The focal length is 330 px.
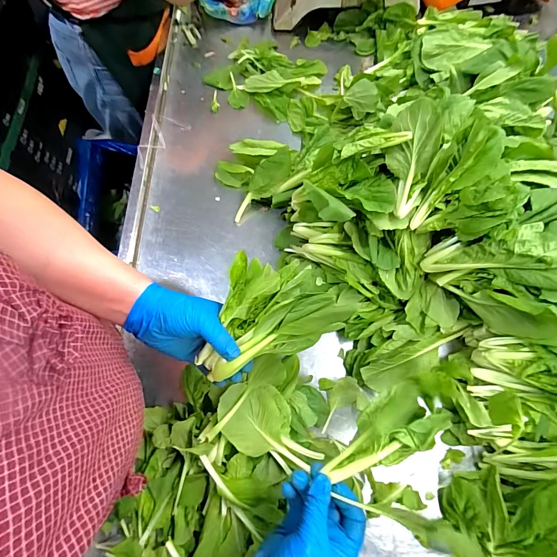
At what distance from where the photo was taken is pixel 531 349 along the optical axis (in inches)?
16.53

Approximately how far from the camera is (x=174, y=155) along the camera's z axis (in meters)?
0.646

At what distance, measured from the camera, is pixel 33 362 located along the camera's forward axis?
226 millimetres

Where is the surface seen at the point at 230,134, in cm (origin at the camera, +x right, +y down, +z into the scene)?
(-9.6, -28.7, 65.6)

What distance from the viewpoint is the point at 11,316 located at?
0.743 ft

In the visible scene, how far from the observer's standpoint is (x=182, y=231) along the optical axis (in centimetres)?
58.0

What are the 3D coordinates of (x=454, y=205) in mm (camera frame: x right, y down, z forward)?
(215, -90, 401)

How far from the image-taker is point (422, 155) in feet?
1.285

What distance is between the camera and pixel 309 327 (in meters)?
0.345

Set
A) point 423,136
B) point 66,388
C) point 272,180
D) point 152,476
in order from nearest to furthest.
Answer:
1. point 66,388
2. point 423,136
3. point 152,476
4. point 272,180

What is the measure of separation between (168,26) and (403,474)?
949mm

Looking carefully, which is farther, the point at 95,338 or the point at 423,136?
the point at 423,136

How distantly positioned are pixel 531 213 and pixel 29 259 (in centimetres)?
54.7

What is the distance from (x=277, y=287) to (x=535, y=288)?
1.008 feet

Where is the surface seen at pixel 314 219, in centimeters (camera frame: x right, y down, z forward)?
(5.5, -9.0, 50.5)

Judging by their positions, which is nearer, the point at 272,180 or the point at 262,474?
the point at 262,474

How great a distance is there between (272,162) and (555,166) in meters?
0.387

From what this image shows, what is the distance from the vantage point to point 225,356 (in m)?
0.356

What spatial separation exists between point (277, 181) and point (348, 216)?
0.651 ft

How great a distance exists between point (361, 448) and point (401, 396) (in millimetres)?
72

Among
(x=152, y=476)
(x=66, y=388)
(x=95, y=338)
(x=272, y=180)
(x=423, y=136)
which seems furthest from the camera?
(x=272, y=180)

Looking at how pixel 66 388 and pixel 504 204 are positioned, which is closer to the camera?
pixel 66 388

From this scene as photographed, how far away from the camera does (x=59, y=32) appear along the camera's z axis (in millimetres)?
676
